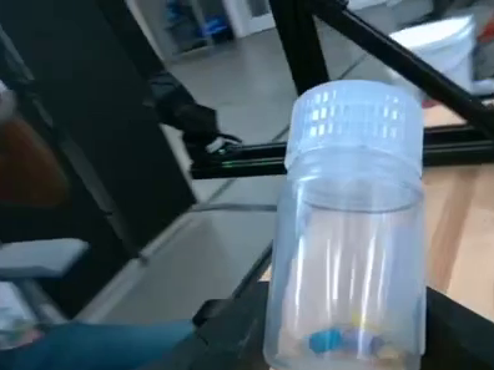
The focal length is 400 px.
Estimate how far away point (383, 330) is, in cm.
7.9
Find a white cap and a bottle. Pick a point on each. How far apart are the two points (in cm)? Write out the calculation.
White cap: at (357, 113), depth ≈ 8.9 cm
Bottle: at (346, 305), depth ≈ 7.9 cm
Gap across the image ≈ 4.1 cm
Depth gap = 8.9 - 7.9 = 1.0 cm
Total distance = √(gap across the image² + depth gap²) = √(4.1² + 1.0²) = 4.2 cm
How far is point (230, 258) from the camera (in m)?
2.085
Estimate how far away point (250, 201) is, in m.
2.563
